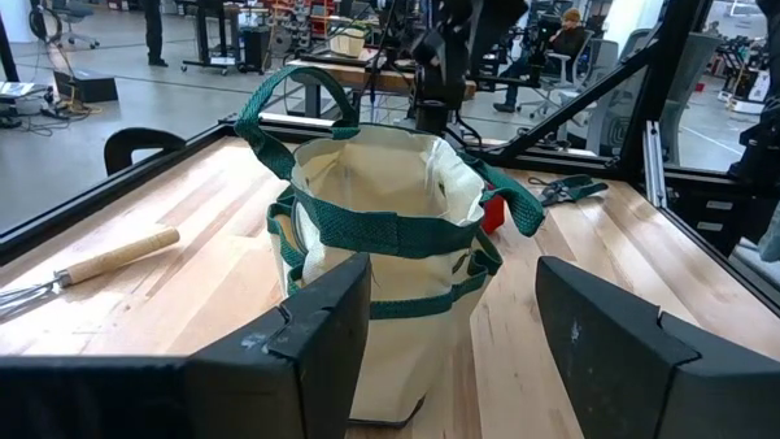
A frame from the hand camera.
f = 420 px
[request] How much farther forward along the tool axis is the bag at (417, 231) than the fingertips?
[reply] 2.7 in
[request] The gripper must shift which way to line up with the bag at (417, 231), left or right?
[reply] left
[request] L/R offset to the wooden handle at (105, 263) from the tips?
[reply] left: 11.4 in
[request] How much further along its pointing direction must the tool tip go to reach the level of the wooden handle at (105, 263)?
[reply] 9.2 in
